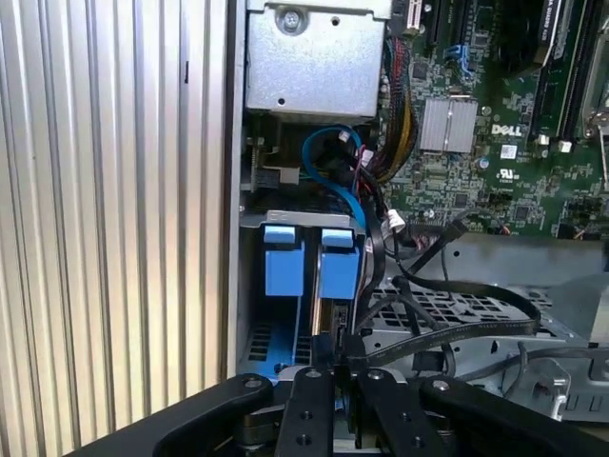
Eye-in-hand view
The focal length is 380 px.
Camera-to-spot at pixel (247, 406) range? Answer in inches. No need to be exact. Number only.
4
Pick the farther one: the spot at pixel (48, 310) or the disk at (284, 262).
spot at pixel (48, 310)
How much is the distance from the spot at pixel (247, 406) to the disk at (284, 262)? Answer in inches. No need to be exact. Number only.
4
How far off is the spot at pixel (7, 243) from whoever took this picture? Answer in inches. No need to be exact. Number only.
14
